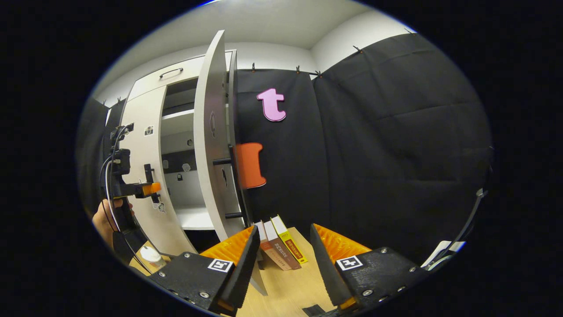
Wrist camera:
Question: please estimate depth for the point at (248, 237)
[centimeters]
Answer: 12 cm

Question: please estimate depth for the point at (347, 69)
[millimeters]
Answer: 741 mm

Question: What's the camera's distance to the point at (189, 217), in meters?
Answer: 0.45 m

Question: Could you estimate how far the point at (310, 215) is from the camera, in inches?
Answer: 36 in

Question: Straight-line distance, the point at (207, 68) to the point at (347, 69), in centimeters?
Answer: 103 cm

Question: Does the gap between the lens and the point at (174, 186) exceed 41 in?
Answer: Nope

